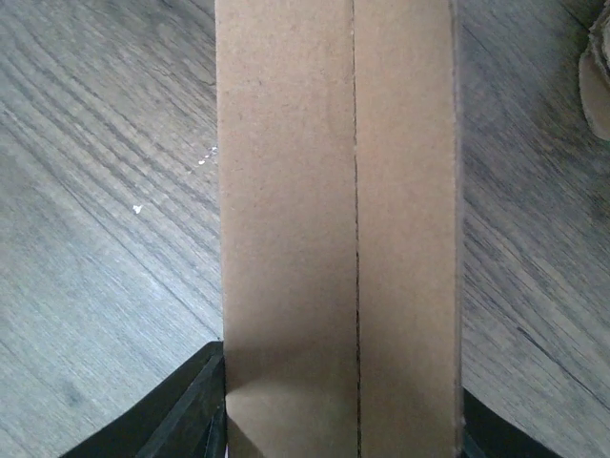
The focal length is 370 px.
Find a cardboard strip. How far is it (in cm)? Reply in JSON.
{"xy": [410, 221], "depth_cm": 7.1}
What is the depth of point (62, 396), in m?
0.226
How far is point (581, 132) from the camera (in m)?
0.202
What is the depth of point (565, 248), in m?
0.205
